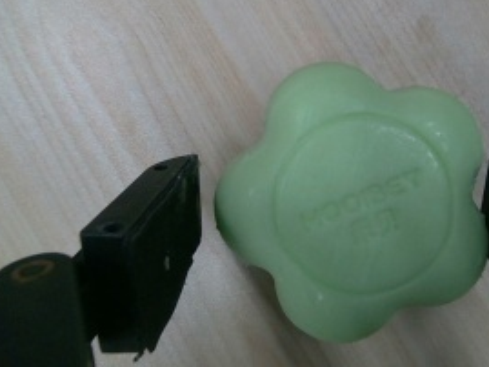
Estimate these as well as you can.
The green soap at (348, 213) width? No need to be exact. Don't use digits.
Six centimetres
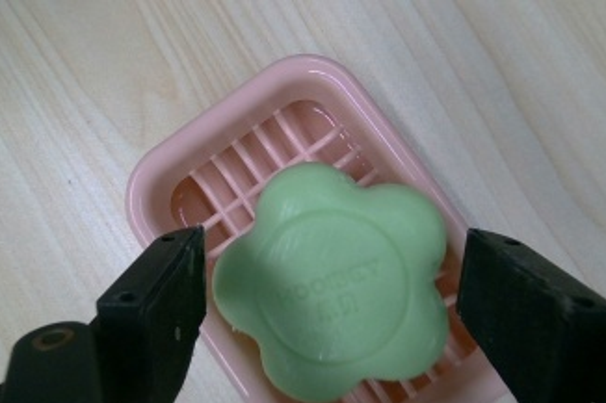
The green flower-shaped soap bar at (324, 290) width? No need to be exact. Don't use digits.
Six centimetres
